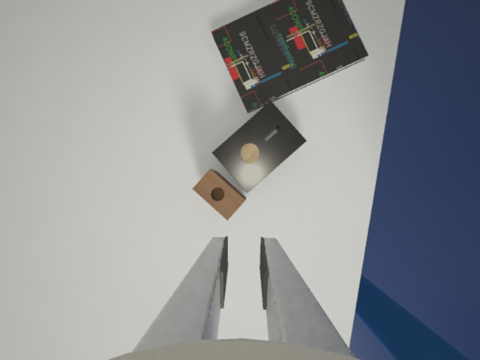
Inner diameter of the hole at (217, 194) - 18 mm
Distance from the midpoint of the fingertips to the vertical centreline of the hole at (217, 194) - 40 mm
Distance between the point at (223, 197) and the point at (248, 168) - 57 mm
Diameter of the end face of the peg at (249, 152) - 25 mm
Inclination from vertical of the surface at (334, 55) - 90 degrees
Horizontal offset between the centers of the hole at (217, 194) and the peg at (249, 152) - 69 mm
